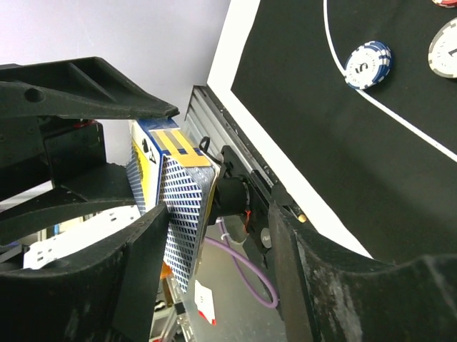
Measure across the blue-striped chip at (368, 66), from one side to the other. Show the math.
Real size ≈ 4.0 cm
Edge pixels: (355, 49), (380, 81)
Size in pixels = √((380 - 355)² + (81 - 49)²) = 41 px
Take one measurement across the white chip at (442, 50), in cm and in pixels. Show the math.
Real size ≈ 3.8 cm
Edge pixels: (442, 27), (442, 76)
Size in pixels = 76 - 27 = 49 px
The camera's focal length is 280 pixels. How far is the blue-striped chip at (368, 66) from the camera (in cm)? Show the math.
Distance from the camera = focal length × real size / size in pixels = 280 × 4.0 / 41 = 27.3 cm
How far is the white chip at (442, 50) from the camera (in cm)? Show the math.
Distance from the camera = focal length × real size / size in pixels = 280 × 3.8 / 49 = 21.7 cm
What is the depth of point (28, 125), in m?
0.185
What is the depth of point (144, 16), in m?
0.491
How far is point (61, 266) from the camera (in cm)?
7.0
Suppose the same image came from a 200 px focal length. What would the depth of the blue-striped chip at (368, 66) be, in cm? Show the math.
Distance from the camera = focal length × real size / size in pixels = 200 × 4.0 / 41 = 19.5 cm
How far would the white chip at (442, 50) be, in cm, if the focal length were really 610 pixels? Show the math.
Distance from the camera = focal length × real size / size in pixels = 610 × 3.8 / 49 = 47.3 cm
